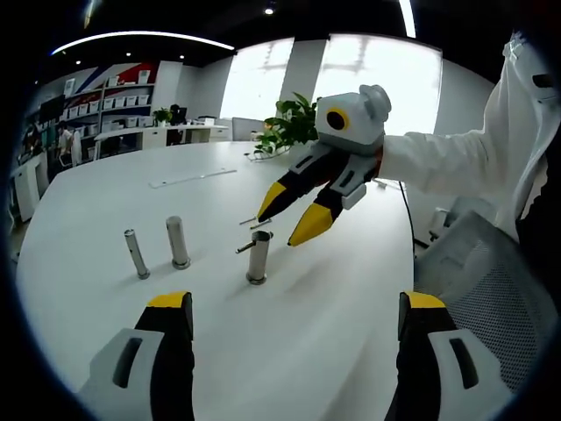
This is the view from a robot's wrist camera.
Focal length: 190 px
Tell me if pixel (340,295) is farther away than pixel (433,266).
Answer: No.
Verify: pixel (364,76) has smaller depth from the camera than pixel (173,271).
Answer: No.
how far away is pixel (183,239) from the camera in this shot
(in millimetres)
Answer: Approximately 191 millimetres.
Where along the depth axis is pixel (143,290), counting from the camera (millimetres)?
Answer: About 147 millimetres from the camera.
